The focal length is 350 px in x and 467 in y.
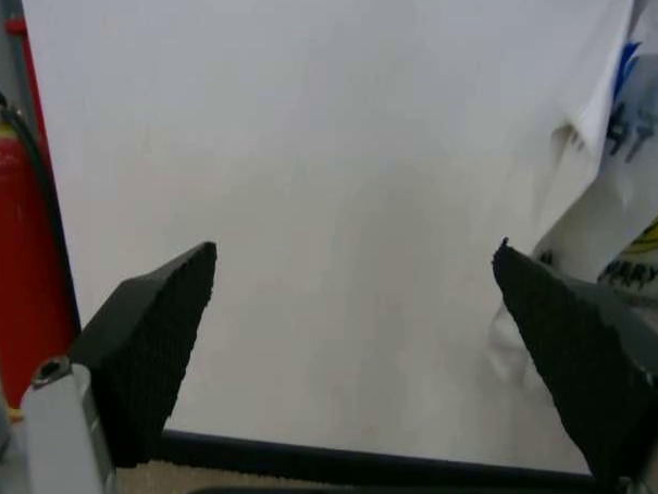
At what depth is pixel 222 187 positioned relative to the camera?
0.50 metres

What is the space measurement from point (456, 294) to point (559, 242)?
13.3 centimetres

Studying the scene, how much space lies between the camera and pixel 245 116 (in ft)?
1.56

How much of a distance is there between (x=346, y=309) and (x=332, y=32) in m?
0.28

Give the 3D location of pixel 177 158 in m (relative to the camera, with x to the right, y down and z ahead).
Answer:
(-0.215, -0.094, 0.497)

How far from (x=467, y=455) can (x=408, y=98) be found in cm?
41.0

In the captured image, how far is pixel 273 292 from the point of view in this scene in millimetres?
522

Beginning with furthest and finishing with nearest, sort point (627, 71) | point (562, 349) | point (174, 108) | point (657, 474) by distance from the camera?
1. point (174, 108)
2. point (627, 71)
3. point (562, 349)
4. point (657, 474)

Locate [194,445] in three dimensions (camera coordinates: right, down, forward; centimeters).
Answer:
(-23.1, 25.5, 59.2)

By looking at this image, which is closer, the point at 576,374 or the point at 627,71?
the point at 576,374

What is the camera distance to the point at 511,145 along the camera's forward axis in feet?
1.47

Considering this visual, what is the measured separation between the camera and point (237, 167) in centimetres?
49.1

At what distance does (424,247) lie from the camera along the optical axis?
0.48m

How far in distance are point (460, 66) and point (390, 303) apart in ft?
0.81

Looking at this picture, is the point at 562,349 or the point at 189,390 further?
the point at 189,390

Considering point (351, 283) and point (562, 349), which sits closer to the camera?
point (562, 349)

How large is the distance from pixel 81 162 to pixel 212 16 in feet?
0.86

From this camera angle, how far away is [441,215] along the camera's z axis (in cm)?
47.3

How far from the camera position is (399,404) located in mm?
535

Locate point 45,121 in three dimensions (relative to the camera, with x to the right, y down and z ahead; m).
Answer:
(-0.416, -0.138, 0.507)

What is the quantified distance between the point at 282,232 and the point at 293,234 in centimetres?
1.6

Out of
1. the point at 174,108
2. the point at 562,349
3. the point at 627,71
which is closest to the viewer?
the point at 562,349

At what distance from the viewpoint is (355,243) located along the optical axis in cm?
49.3
